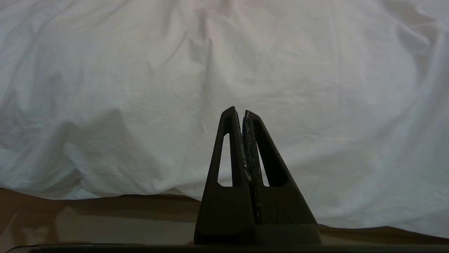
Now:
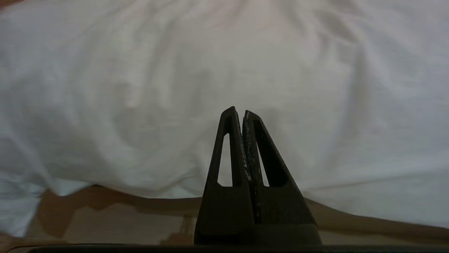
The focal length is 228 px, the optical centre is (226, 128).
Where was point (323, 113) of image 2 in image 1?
[171, 112]
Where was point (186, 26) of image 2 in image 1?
[53, 29]
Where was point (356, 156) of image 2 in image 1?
[205, 155]
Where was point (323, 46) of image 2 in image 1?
[177, 46]
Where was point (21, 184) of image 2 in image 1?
out of view
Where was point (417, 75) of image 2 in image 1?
[261, 72]
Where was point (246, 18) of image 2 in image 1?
[117, 19]
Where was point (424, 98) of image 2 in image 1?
[266, 96]
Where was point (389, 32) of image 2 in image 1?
[248, 29]
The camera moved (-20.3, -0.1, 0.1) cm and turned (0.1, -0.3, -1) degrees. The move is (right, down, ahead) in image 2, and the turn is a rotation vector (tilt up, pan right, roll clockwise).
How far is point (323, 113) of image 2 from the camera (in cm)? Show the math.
Match in image 1: (171, 112)
Lens distortion: small
With the camera's turn undone = (171, 112) rotated by (-0.1, 0.3, 1) degrees = (173, 111)
Parallax in x = 173 - 323 = -150 px
Pixels from centre = 173 - 226 = -53 px
Depth = (focal length * move right - pixels from centre * move ahead) / parallax = (228 * (-20.3) - (-53) * 0.1) / (-150) = (-4628.4 - (-5.3)) / (-150) = -4623.1 / (-150) = 30.8 cm
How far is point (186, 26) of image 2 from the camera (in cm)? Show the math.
Match in image 1: (53, 29)
Lens distortion: small
With the camera's turn undone = (53, 29) rotated by (-0.1, 0.3, 1) degrees = (57, 27)
Parallax in x = 57 - 186 = -129 px
Pixels from centre = 57 - 226 = -169 px
Depth = (focal length * move right - pixels from centre * move ahead) / parallax = (228 * (-20.3) - (-169) * 0.1) / (-129) = (-4628.4 - (-16.9)) / (-129) = -4611.5 / (-129) = 35.7 cm
